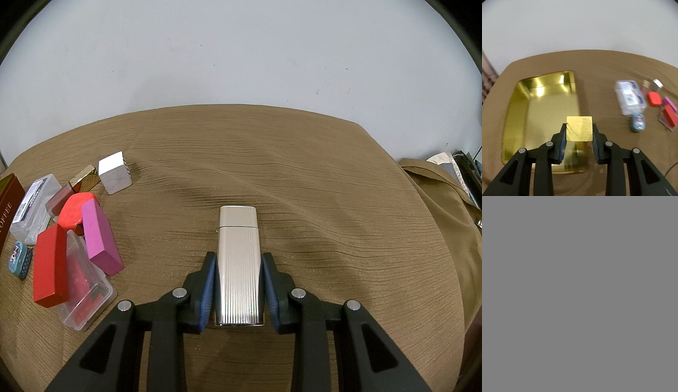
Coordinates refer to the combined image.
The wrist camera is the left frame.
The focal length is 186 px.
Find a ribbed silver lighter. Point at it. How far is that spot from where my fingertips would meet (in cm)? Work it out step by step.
Where the fingertips would meet: pixel (241, 256), depth ≈ 12.9 cm
Ribbed silver lighter: pixel (238, 262), depth ≈ 10.8 cm
Ahead = object depth - fingertip depth = 10.8 - 12.9 = -2.1 cm
Right of the fingertips ≈ -0.2 cm
Down from the fingertips ≈ -0.2 cm
Distance = sqrt(ahead^2 + right^2 + down^2) = sqrt((-2.1)^2 + (-0.2)^2 + (-0.2)^2) = 2.1 cm
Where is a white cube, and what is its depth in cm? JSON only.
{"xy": [115, 173], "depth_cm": 16.1}
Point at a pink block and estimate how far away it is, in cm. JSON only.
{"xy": [100, 238], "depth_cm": 10.3}
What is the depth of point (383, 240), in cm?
14.3
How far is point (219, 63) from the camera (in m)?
0.27
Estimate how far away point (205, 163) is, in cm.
19.9
